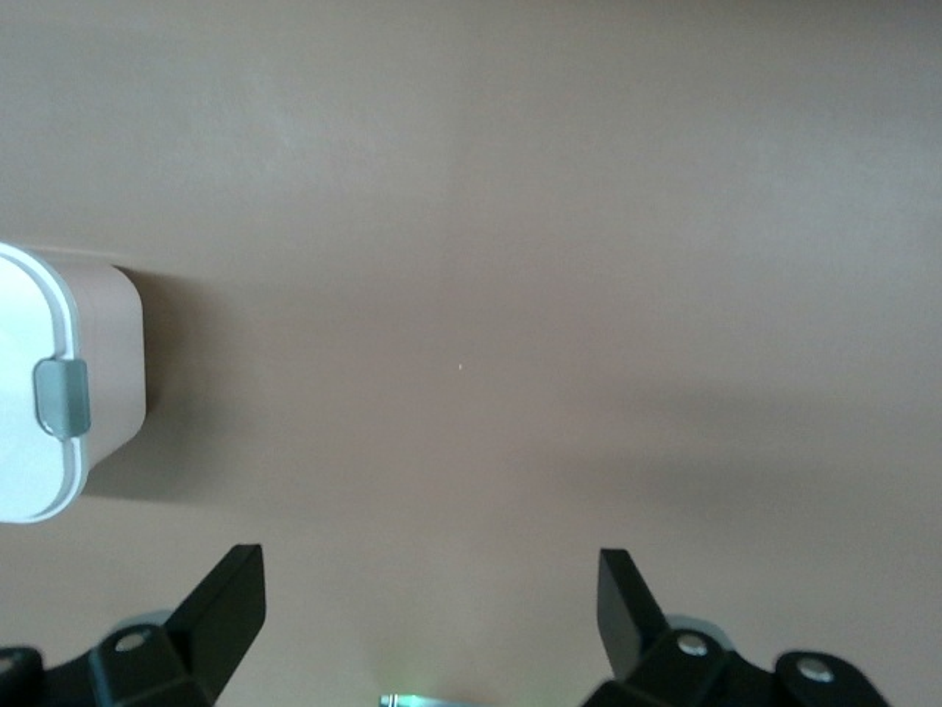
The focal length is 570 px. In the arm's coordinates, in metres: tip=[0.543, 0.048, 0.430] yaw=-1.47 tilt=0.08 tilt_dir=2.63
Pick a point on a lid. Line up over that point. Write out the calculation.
Lid: pixel (44, 376)
Where the gripper would land: (479, 337)
Offset right in the picture ≈ -0.325 m
Offset up in the picture ≈ 0.000 m
Picture right, in the arm's axes = (cos(yaw), sin(yaw)) = (cos(-1.47), sin(-1.47)) = (0.101, -0.995)
Picture up, in the arm's axes = (-sin(yaw), cos(yaw)) = (0.995, 0.101)
Move = offset right * picture right + offset up * picture up = -0.325 * (0.101, -0.995) + 0.000 * (0.995, 0.101) = (-0.033, 0.323) m
Target = tip + move = (0.543, 0.048) + (-0.033, 0.323) = (0.510, 0.371) m
Distance to move = sqrt((-0.033)^2 + 0.323^2) = 0.325 m
Lined up to begin with (within 0.02 m)? 0.325 >= 0.02, so no
